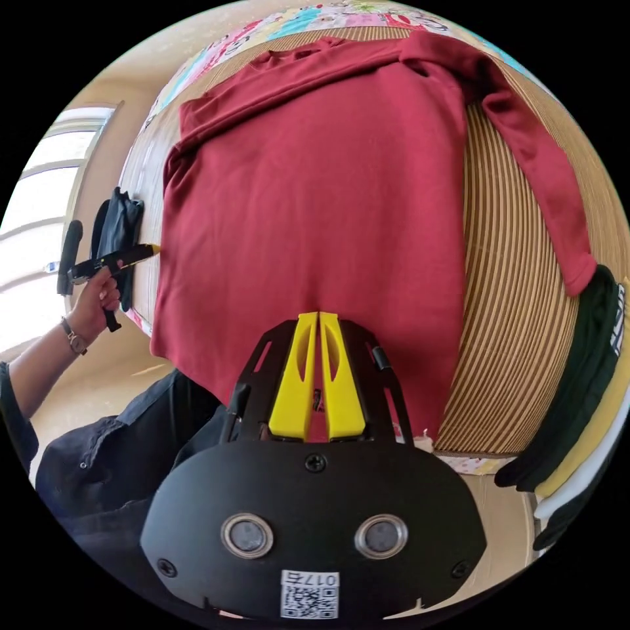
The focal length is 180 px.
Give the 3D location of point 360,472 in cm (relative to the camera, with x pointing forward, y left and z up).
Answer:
(4.2, -1.4, -4.4)

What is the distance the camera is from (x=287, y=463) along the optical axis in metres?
0.04

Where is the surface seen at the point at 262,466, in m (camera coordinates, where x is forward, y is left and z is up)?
(0.043, 0.015, -0.043)

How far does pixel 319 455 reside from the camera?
4.7 cm

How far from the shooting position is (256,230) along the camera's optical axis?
138 mm

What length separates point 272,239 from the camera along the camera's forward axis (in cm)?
13.5

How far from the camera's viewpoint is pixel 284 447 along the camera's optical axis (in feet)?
0.16

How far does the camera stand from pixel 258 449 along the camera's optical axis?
0.05 m

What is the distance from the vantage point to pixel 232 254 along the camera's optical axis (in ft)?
0.49

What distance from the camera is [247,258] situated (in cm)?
14.6

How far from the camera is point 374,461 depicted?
4.4cm

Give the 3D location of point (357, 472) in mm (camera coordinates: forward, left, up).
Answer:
(42, -13, -44)
